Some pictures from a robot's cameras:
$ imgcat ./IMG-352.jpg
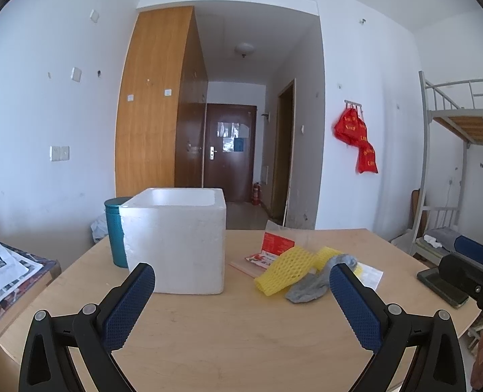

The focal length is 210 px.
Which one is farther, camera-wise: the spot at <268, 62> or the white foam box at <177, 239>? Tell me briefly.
That's the spot at <268, 62>.

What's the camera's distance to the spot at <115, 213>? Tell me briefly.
About 37.0 cm.

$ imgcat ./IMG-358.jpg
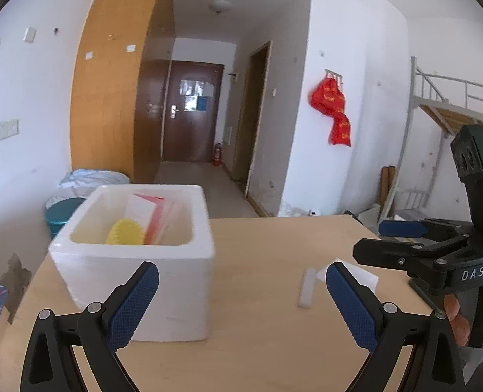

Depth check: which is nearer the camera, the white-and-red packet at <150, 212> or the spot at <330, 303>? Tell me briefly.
The white-and-red packet at <150, 212> is in front.

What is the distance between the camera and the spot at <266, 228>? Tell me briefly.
Somewhere near 56.1 cm.

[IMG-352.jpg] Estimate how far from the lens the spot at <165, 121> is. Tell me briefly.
Close to 162.3 cm.

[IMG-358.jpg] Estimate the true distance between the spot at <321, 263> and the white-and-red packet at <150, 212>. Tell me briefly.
They're about 37.7 cm apart.

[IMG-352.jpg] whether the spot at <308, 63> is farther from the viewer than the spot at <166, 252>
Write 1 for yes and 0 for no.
1

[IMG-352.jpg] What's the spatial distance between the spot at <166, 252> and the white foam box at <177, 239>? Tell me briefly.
Roughly 3.1 cm.

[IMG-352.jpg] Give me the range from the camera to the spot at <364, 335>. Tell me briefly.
Around 6.1 cm.

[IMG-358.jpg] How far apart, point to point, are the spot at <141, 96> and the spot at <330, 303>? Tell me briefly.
Approximately 182.3 cm.

